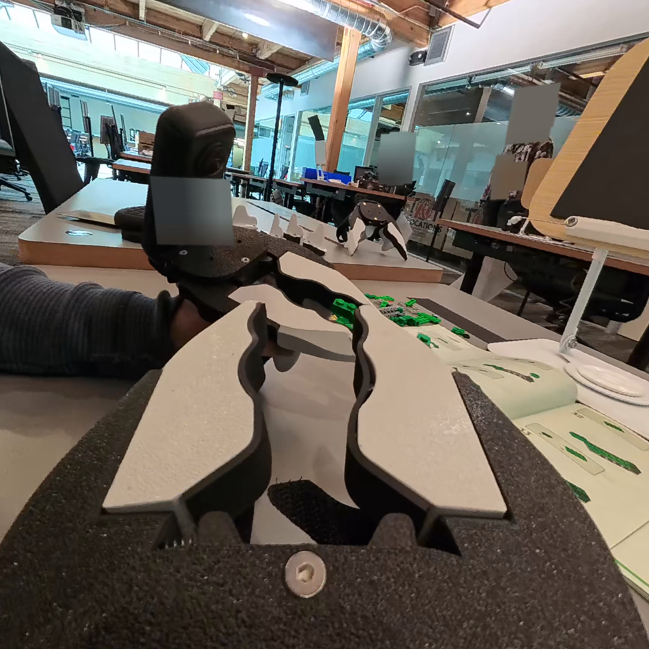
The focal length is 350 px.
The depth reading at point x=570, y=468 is 261 millimeters.
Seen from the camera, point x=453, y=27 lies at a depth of 4889 millimeters.
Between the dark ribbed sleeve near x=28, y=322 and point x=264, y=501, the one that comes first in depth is point x=264, y=501.
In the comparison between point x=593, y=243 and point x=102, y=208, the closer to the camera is point x=593, y=243.
